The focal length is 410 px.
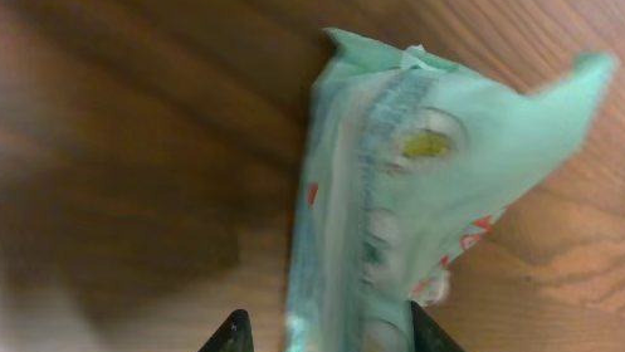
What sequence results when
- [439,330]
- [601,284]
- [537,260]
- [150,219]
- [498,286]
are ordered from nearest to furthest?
[439,330], [150,219], [498,286], [537,260], [601,284]

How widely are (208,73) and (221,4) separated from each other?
1.7cm

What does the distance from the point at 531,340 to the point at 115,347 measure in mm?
229

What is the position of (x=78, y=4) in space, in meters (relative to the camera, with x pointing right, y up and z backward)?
(-0.048, 0.035, -0.085)

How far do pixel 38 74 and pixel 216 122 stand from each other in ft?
0.127

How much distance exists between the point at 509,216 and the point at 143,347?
0.169 m

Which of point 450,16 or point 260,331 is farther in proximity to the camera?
point 450,16

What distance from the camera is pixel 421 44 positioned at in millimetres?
143

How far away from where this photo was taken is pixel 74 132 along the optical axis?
0.287 feet

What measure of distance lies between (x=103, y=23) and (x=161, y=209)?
0.043 m

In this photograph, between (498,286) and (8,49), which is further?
(498,286)

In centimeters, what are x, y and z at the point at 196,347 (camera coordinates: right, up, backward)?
(-3.2, -4.8, -11.1)

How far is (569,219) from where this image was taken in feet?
0.770

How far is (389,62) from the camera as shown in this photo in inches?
5.11

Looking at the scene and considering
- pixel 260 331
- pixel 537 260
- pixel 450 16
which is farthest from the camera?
pixel 537 260

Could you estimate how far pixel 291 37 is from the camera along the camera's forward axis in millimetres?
114

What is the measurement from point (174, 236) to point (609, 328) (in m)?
0.355

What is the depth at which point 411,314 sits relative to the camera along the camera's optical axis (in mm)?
84

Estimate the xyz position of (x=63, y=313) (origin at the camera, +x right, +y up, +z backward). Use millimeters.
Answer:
(-56, -31, -91)

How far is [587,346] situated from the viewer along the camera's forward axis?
29.0 cm

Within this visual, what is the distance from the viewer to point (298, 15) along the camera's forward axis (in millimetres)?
114

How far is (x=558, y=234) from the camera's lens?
23.0 cm
